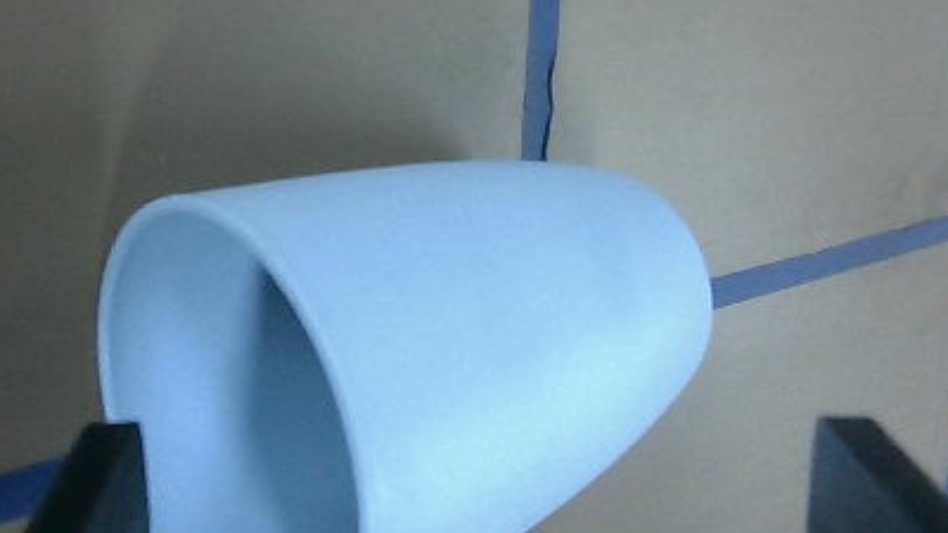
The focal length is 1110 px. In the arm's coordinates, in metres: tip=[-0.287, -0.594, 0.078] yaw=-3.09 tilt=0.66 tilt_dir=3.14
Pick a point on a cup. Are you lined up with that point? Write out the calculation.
Cup: at (373, 368)
Spot straight below the gripper: (453, 429)
Error right in the image ≈ -0.012 m
Error up in the image ≈ 0.012 m
Image right, in the arm's axes = (cos(yaw), sin(yaw)) = (cos(-3.09), sin(-3.09)) = (-0.999, -0.052)
Image up, in the arm's axes = (-sin(yaw), cos(yaw)) = (0.052, -0.999)
Move = error right · image right + error up · image up = -0.012 · (-0.999, -0.052) + 0.012 · (0.052, -0.999) = (0.013, -0.011) m
New position = tip + move = (-0.287, -0.594) + (0.013, -0.011) = (-0.274, -0.605) m
Length of the move = √(0.013² + (-0.011)²) = 0.017 m
Lined up (within 0.02 m)? 0.017 < 0.02, so yes
